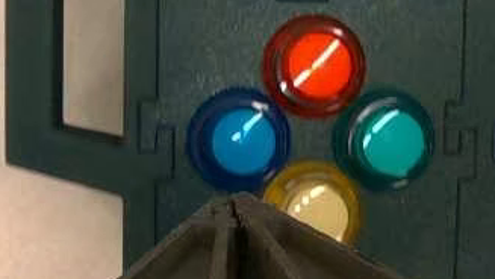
To fit around the red button near (314,65), the fingers should spread 3.2 centimetres.
In the real scene, the red button near (314,65) and the blue button near (238,140) are separated by 3.2 centimetres, point to point.
